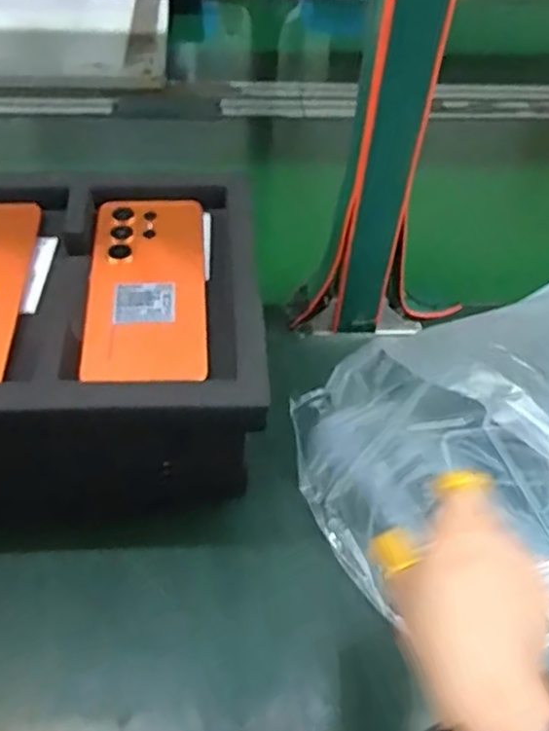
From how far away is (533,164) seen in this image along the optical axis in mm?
995

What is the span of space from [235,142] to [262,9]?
1.799ft

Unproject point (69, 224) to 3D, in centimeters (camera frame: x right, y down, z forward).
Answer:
(-15.1, -10.4, 47.8)

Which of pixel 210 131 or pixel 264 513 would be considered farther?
pixel 210 131

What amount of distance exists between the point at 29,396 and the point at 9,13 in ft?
3.451

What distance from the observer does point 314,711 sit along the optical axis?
0.444 metres

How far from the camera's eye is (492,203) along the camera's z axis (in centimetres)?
102.1

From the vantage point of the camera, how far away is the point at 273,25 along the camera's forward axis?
4.462 ft

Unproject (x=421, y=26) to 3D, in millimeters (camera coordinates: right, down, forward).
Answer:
(97, -223, 429)

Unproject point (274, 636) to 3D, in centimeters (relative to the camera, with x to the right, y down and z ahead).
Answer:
(0.0, 19.3, 46.8)

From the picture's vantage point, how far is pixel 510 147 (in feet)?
3.221

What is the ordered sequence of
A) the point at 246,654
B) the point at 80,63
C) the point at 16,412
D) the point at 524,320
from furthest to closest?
the point at 80,63 > the point at 524,320 > the point at 246,654 > the point at 16,412

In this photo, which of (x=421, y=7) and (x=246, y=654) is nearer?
(x=421, y=7)

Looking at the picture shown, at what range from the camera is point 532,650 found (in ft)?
0.938

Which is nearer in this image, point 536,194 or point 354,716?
point 354,716

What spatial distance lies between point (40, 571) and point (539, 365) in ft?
1.269

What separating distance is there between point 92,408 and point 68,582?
6.79 inches

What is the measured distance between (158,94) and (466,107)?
0.460 metres

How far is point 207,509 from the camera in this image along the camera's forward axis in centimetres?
49.2

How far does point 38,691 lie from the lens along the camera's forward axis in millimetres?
451

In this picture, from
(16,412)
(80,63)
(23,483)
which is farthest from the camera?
(80,63)

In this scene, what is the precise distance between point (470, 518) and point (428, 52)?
1.021 ft

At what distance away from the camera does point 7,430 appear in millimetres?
372
